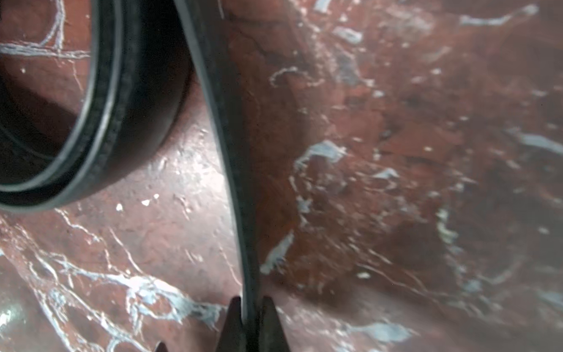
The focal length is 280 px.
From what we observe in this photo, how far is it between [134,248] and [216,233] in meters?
0.044

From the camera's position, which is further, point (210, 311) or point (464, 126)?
point (210, 311)

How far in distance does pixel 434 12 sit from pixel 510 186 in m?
0.049

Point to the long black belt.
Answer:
(221, 87)

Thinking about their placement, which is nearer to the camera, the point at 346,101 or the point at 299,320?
the point at 346,101

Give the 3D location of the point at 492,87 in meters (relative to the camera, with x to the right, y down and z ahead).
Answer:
(0.055, -0.022, 0.081)

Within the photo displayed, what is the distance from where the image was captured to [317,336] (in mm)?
118

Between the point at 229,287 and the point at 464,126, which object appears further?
the point at 229,287

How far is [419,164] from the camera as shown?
9.1 cm

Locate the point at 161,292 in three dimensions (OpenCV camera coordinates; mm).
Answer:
(-56, 49, 130)

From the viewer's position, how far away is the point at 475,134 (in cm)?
8.5

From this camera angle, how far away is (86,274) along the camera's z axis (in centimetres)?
13.9

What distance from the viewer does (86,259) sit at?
136mm

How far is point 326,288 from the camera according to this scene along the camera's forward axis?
4.35 inches

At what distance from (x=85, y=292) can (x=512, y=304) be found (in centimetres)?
17.8

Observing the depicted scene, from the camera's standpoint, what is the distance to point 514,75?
79 millimetres

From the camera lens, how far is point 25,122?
4.64 inches

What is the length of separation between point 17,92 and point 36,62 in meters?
0.019
